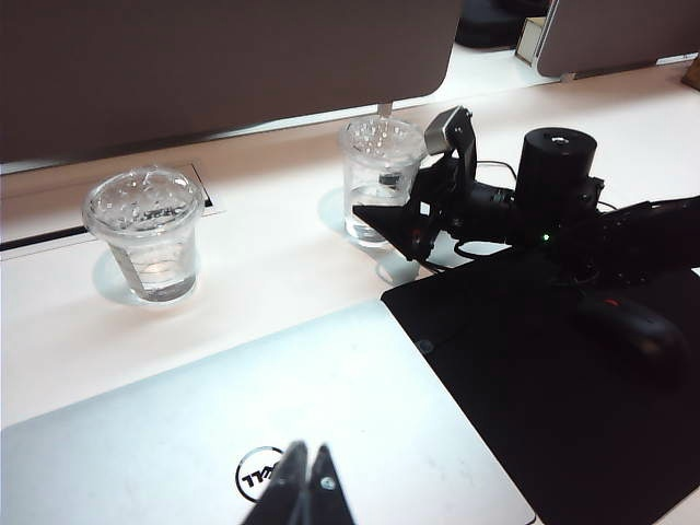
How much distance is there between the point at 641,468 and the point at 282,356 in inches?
12.20

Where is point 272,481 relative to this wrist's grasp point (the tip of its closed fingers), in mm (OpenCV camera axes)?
(-53, 118, 262)

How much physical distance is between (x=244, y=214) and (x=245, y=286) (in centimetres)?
11.7

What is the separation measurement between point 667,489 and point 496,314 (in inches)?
7.93

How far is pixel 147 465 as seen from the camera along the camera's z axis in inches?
14.07

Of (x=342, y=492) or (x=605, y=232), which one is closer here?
(x=342, y=492)

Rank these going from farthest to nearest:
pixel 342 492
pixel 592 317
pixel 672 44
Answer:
pixel 672 44 > pixel 592 317 > pixel 342 492

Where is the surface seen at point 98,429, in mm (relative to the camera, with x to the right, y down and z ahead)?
(-194, 124, 373)

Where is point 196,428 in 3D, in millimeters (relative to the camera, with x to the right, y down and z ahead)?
(-124, 125, 380)

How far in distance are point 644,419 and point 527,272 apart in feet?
0.61

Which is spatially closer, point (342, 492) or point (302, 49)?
point (342, 492)

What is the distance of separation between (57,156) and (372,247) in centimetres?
42.5

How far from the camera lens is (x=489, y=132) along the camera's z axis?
2.606 ft

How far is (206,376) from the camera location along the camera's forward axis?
1.351 ft

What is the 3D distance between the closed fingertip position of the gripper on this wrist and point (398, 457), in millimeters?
307

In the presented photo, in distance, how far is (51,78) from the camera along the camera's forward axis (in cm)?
53.9

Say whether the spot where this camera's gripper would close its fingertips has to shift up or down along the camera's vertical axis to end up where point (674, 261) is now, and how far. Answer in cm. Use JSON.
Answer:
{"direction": "up", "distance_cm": 3.9}

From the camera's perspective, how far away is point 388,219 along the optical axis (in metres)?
0.51

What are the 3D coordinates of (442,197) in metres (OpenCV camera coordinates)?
(0.083, -0.067, 0.498)

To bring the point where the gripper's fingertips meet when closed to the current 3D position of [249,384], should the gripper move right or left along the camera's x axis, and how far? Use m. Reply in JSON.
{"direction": "left", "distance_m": 0.081}

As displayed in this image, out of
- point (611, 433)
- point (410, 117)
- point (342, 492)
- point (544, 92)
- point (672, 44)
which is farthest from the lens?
point (672, 44)

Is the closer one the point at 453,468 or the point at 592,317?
the point at 453,468

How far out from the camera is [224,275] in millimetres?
521

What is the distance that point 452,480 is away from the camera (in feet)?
1.22

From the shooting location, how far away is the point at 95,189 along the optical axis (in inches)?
16.95

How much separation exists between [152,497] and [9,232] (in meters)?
0.36

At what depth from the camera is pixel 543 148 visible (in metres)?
0.44
